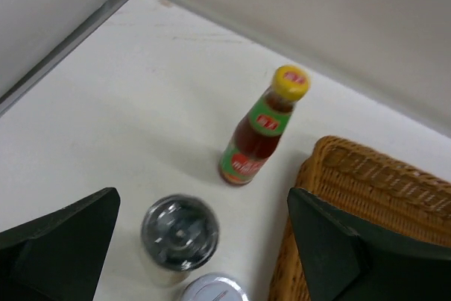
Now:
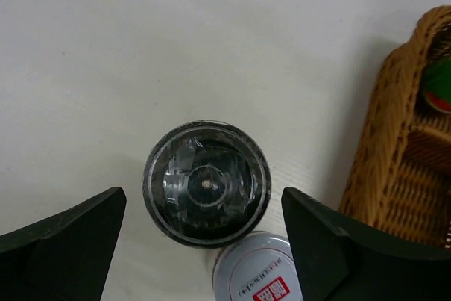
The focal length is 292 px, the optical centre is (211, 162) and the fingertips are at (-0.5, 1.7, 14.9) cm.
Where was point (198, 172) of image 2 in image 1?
[175, 225]
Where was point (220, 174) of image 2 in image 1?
[188, 227]
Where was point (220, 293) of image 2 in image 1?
out of view
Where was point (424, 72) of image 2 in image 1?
[321, 176]
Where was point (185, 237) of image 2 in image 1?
[165, 262]
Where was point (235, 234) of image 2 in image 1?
[195, 263]
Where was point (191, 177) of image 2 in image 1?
[171, 227]
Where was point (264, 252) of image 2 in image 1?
[215, 285]
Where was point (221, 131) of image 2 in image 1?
[190, 201]
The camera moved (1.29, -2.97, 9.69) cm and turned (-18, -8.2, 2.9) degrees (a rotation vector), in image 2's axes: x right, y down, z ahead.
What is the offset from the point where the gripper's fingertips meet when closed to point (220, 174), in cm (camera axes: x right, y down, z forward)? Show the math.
In image 1: (188, 227)
Lens distortion: small
With the camera's turn undone = (188, 227) rotated by (18, 8.2, -2.9) degrees = (231, 134)
Shift in y = 134 - 174 = -40 px
Pixels from centre = 134 - 162 = -28 px
Depth = (focal length * move down - pixels from centre * move ahead) / shift = (292 * (-2.97) - (-28) * 9.69) / (-40) = (-867.24 - (-271.32)) / (-40) = -595.92 / (-40) = 14.9 cm
Right of the camera = (x - centre x) * depth / focal length = (220 - 211) * 14.9 / 292 = 0.5 cm
Down from the camera = (y - centre y) * depth / focal length = (174 - 162) * 14.9 / 292 = 0.6 cm
From the fingertips = (right, down, depth) - fingertips = (0.5, 0.6, 14.9) - (-0.5, 1.7, 14.9) = (1.0, -1.1, 0.0) cm
Between the fingers? maybe
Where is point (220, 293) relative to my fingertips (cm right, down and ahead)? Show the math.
In image 1: out of view, so can't triangulate
Depth ~ 16.9 cm
Right of the camera = (x - centre x) * depth / focal length = (220 - 211) * 16.9 / 292 = 0.5 cm
Down from the camera = (y - centre y) * depth / focal length = (293 - 162) * 16.9 / 292 = 7.6 cm
From the fingertips = (right, down, depth) - fingertips = (0.5, 7.6, 16.9) - (-0.5, 1.7, 14.9) = (1.0, 5.9, 2.0) cm
Between the fingers? no
